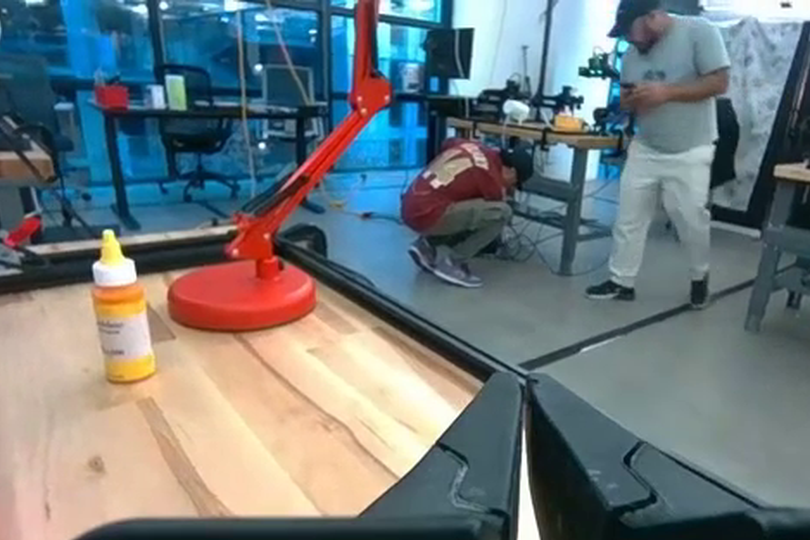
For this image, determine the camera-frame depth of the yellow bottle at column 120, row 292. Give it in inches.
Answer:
16.7 in
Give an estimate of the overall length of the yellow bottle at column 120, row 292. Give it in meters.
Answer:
0.118 m
